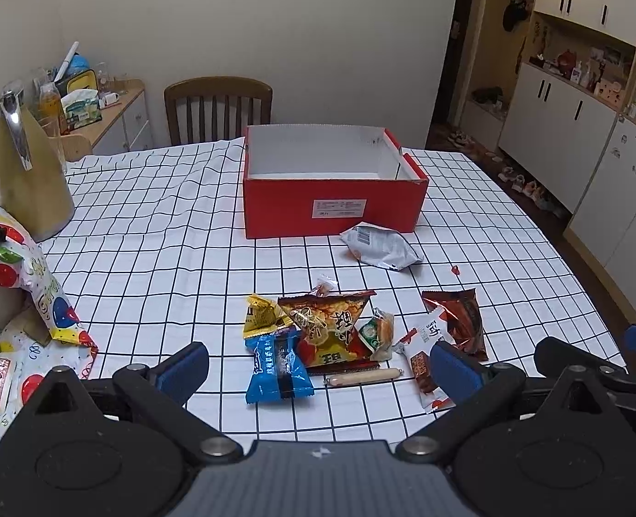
depth of pixel (319, 363) (centimeters) = 35.2
pixel (195, 184) depth value (centimeters) = 62.8
depth of pixel (474, 136) (centimeters) = 286.3
d(pixel (474, 136), pixel (241, 361)) (centimeters) = 319.9
far object pixel (366, 141) vs pixel (241, 361) = pixel (366, 141)
